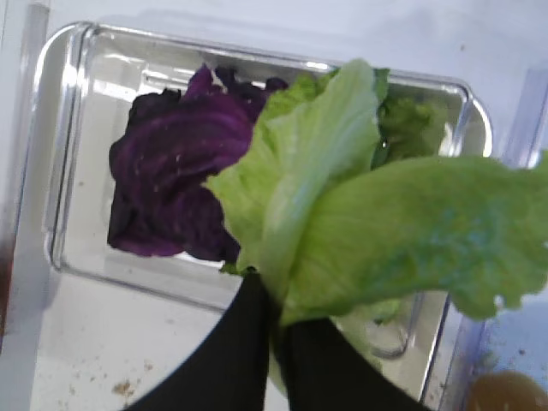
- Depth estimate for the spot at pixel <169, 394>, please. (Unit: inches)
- around 2.6 inches
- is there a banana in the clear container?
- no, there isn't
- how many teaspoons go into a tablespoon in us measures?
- there are 3 teaspoons in a us tablespoon.
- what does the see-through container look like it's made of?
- clear plastic or glass
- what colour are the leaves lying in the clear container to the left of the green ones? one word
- purple
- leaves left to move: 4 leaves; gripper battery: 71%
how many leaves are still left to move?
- there are 4 leaves left to move.
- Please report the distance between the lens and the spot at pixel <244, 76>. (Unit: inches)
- around 9.3 inches
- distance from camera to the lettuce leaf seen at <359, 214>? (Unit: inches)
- around 3.5 inches
